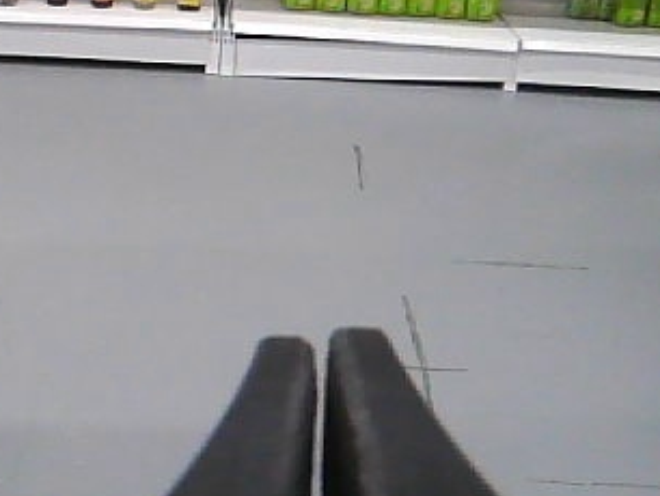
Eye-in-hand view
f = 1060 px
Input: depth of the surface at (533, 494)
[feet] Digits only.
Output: 5
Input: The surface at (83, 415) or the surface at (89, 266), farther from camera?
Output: surface at (89, 266)
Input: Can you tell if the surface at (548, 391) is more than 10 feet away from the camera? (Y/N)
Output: N
